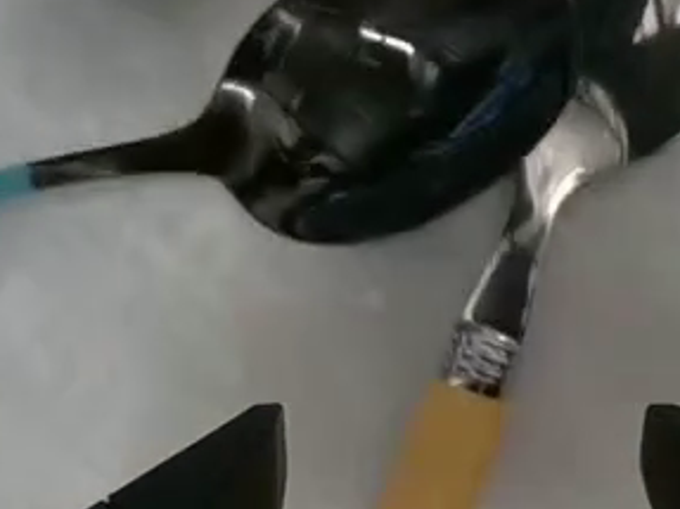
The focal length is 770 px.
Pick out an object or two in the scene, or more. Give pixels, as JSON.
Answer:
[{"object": "blue-handled spoon", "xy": [387, 98]}]

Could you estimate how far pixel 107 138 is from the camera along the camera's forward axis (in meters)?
0.136

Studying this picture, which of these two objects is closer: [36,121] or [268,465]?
[268,465]

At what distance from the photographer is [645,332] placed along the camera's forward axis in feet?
0.379

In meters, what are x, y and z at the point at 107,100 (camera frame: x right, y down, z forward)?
(-0.039, -0.026, 0.136)

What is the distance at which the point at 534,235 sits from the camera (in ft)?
0.388

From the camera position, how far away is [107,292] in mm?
136

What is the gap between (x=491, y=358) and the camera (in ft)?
0.389

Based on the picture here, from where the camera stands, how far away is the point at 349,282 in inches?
4.98

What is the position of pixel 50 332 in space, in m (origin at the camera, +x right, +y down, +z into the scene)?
(-0.051, 0.014, 0.139)

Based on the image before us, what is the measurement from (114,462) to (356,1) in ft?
0.288

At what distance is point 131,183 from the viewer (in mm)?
135

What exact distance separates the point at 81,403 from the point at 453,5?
9.2cm

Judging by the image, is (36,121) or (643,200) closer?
(643,200)

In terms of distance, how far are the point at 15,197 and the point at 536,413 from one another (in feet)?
0.319

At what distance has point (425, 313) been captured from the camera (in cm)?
12.3

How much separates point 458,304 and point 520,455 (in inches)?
1.04

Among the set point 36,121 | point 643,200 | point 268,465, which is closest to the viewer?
point 268,465
